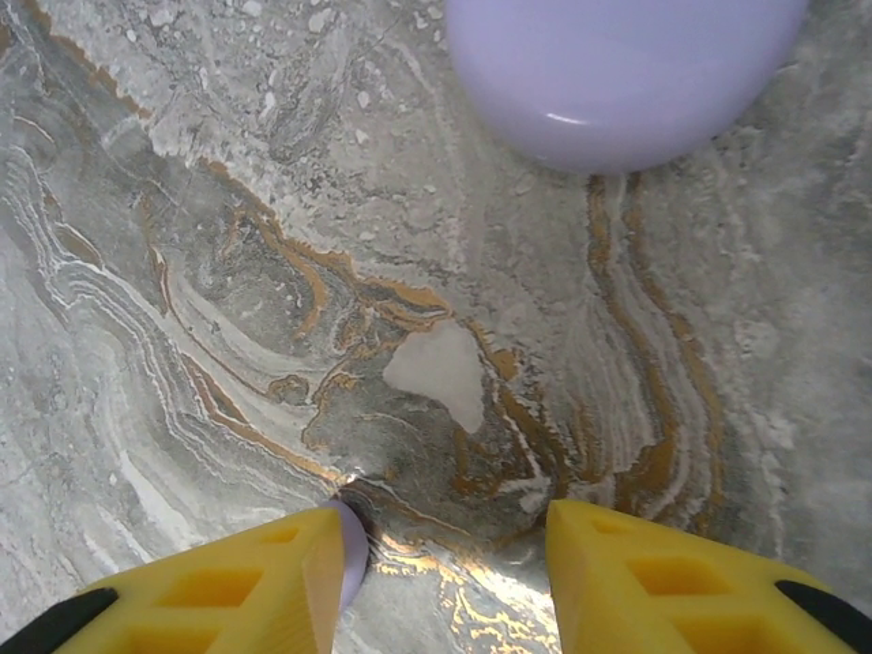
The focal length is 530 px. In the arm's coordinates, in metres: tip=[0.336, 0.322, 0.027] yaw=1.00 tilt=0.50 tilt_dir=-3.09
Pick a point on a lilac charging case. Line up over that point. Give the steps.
Lilac charging case: at (592, 85)
Spot straight below the gripper: (459, 508)
Offset right in the image ≈ 0.026 m
Offset up in the image ≈ 0.069 m
Image right, in the arm's axes = (cos(yaw), sin(yaw)) = (cos(1.00), sin(1.00)) = (0.540, 0.841)
Image up, in the arm's axes = (-sin(yaw), cos(yaw)) = (-0.841, 0.540)
Move = offset right * image right + offset up * image up = 0.026 * (0.540, 0.841) + 0.069 * (-0.841, 0.540) = (-0.044, 0.059) m
Target = tip + move = (0.336, 0.322) + (-0.044, 0.059) = (0.292, 0.381) m
Length of the move = sqrt((-0.044)^2 + 0.059^2) = 0.074 m
Already lined up (within 0.02 m)? 0.074 >= 0.02, so no
